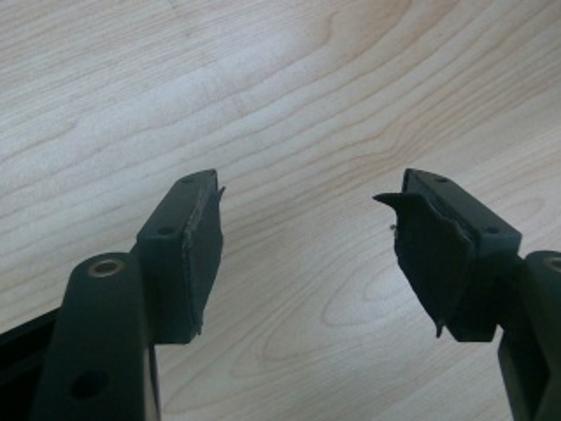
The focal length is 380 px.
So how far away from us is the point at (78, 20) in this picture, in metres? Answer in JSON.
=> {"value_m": 0.177}
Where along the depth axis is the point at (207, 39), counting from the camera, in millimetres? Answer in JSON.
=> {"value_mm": 182}
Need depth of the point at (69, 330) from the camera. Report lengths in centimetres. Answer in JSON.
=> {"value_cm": 6.1}
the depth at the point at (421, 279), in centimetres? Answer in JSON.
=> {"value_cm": 9.9}
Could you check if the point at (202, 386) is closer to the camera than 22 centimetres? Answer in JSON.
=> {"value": true}
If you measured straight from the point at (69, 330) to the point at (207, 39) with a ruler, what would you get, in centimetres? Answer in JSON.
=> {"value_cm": 15.8}
